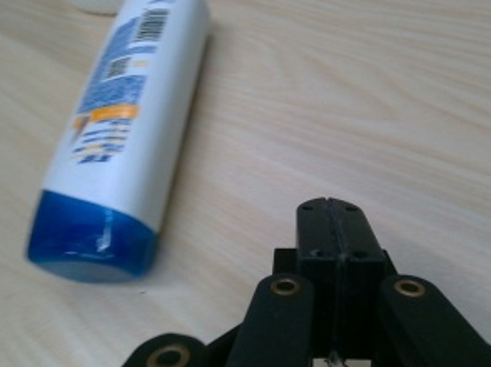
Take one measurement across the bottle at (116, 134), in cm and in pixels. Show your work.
Actual span: about 4.9 cm
Edge pixels: (71, 123), (179, 150)
Span in pixels = sqrt((179 - 71)^2 + (150 - 123)^2) = 111 px
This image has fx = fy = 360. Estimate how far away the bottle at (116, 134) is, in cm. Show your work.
Distance = focal length * actual span / span in pixels = 360 * 4.9 / 111 = 15.9 cm
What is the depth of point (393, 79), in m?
0.19
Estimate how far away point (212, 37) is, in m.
0.23
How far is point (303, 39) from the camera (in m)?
0.21
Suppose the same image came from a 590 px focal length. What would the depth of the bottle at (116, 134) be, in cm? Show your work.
Distance = focal length * actual span / span in pixels = 590 * 4.9 / 111 = 26.0 cm
